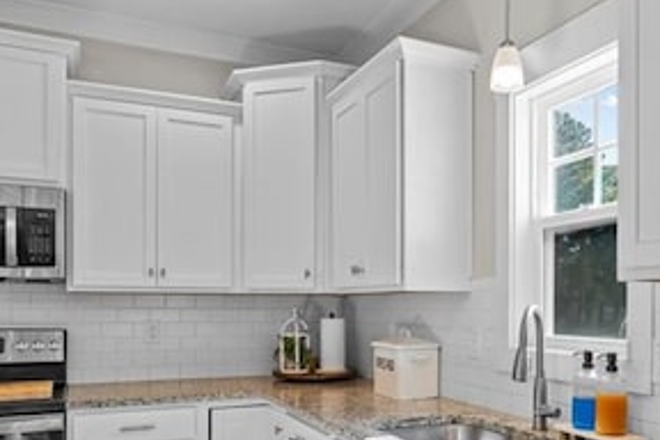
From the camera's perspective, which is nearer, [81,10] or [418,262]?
[418,262]

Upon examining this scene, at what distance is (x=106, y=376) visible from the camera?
3.69 m

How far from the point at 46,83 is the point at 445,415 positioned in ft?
7.54

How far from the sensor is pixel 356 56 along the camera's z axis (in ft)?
13.4

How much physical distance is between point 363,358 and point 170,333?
3.38ft

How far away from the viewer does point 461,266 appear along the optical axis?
2.80m

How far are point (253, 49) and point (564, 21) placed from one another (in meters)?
2.17

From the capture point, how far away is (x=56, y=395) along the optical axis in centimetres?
324

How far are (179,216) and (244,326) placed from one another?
2.47 feet

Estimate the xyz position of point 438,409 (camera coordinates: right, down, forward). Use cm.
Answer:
(42, 73, 260)

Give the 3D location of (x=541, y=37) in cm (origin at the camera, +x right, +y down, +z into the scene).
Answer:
(73, -62, 242)

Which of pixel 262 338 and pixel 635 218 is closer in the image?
pixel 635 218

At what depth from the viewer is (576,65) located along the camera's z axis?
2.23 m

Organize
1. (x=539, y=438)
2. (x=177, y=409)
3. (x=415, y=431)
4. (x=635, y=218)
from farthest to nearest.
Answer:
(x=177, y=409) → (x=415, y=431) → (x=539, y=438) → (x=635, y=218)

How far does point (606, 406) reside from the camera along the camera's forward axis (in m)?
1.88

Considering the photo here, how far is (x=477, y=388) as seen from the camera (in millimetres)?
2677

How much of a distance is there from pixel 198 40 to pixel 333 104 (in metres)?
0.97

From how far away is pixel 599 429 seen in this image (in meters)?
1.89

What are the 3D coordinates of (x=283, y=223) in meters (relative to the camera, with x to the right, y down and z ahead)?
(-0.22, 0.03, 3.60)

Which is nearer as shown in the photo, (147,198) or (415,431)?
(415,431)

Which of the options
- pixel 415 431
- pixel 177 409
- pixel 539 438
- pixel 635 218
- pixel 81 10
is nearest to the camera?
pixel 635 218

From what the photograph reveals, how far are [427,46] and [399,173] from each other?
500mm

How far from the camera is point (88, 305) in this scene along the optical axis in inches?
146
